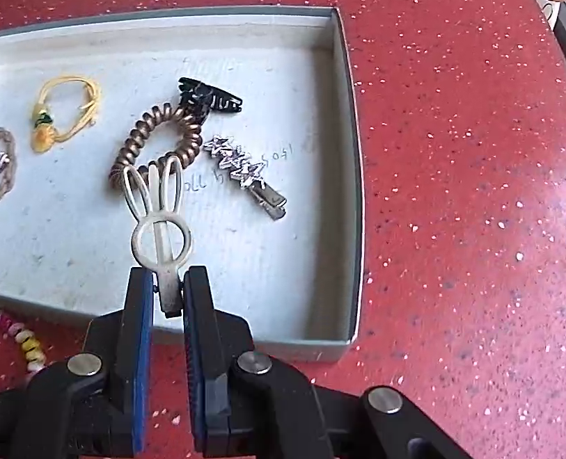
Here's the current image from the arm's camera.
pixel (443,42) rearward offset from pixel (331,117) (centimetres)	4.3
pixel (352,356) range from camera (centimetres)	18.8
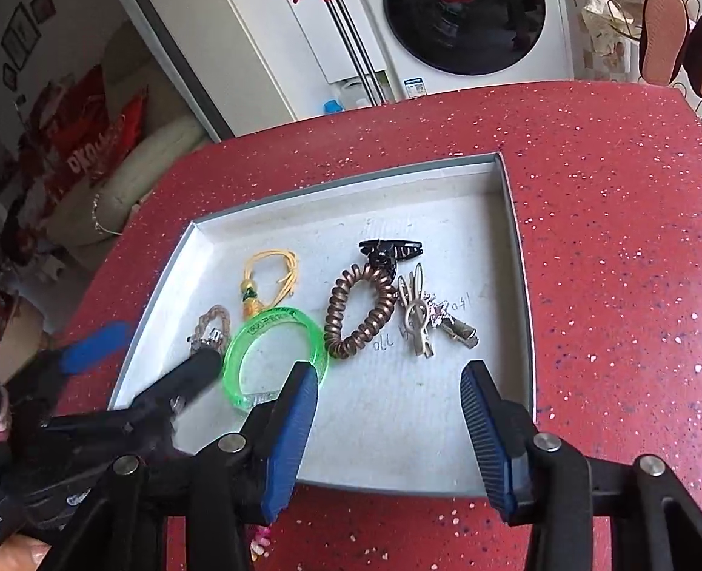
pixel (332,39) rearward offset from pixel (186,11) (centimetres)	29.8
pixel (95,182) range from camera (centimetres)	134.0
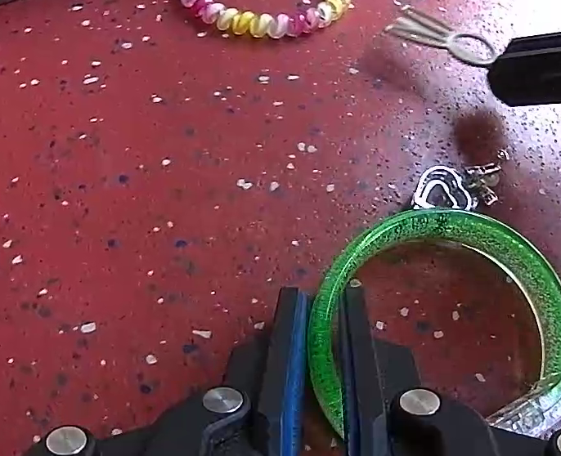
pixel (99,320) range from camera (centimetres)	13.0
